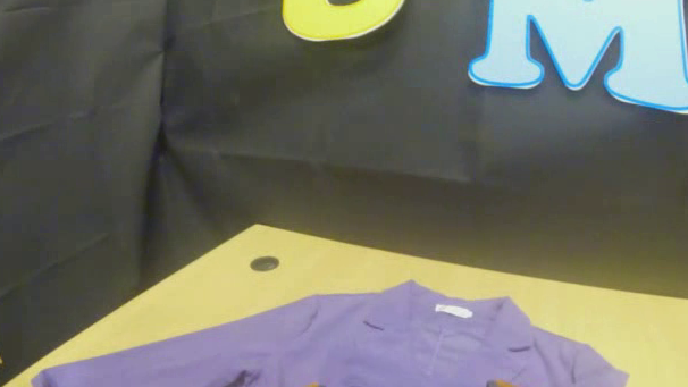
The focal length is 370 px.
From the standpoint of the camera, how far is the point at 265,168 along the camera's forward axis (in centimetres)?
77.7

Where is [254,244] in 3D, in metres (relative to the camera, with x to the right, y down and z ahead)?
(-0.188, 0.116, 0.738)

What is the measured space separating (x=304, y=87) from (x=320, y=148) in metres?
0.14

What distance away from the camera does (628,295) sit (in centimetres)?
45.7

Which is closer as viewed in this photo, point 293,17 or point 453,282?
point 453,282

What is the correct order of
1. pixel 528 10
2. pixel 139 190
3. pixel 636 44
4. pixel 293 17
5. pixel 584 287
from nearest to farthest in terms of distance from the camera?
pixel 636 44 < pixel 528 10 < pixel 584 287 < pixel 293 17 < pixel 139 190

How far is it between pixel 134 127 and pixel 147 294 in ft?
1.92

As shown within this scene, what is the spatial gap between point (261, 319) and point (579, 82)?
59.4 cm

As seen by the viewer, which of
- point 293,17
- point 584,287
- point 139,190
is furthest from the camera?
point 139,190

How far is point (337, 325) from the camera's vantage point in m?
0.47

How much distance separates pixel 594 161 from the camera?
44.0 cm

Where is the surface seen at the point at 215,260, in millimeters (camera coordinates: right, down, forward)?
(-258, 142, 679)

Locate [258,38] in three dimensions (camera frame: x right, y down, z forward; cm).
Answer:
(-19.6, -38.1, 71.0)

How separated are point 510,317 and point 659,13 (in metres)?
0.56

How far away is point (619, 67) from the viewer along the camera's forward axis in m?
0.37

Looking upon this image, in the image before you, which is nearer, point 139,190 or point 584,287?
point 584,287

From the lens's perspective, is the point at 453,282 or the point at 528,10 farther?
the point at 453,282

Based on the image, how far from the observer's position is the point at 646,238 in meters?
0.43

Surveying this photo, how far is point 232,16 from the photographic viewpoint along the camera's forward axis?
0.74 m

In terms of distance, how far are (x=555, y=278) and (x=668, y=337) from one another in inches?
9.32

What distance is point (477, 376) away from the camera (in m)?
0.35

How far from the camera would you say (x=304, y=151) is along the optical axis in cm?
71.3

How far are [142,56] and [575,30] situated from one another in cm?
104.1
